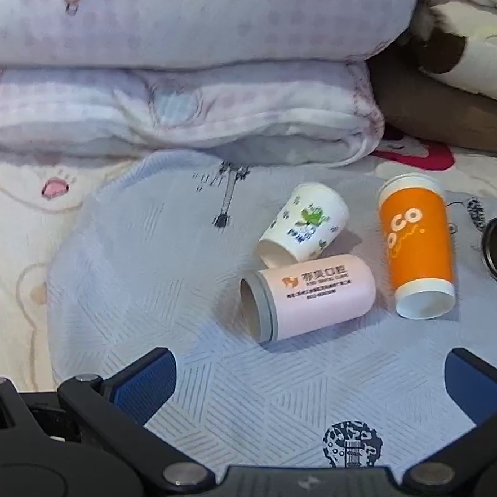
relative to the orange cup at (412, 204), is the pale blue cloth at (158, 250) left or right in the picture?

left

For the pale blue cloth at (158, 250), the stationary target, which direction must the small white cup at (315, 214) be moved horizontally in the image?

left

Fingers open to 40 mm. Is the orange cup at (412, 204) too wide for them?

Yes

